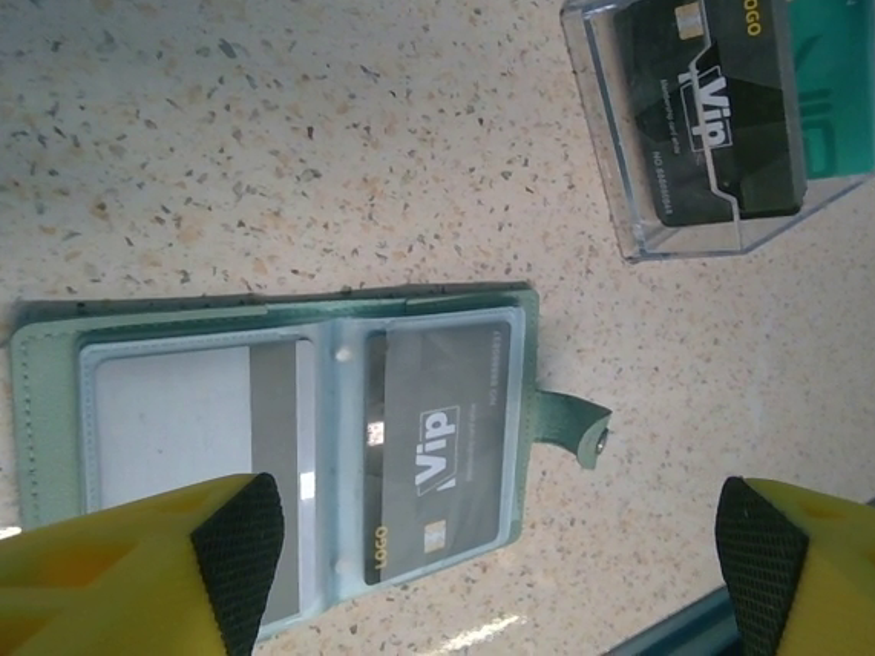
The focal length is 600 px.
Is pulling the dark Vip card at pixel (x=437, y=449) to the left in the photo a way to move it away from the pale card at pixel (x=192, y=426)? No
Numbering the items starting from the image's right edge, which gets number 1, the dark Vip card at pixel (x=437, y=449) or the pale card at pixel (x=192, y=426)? The dark Vip card
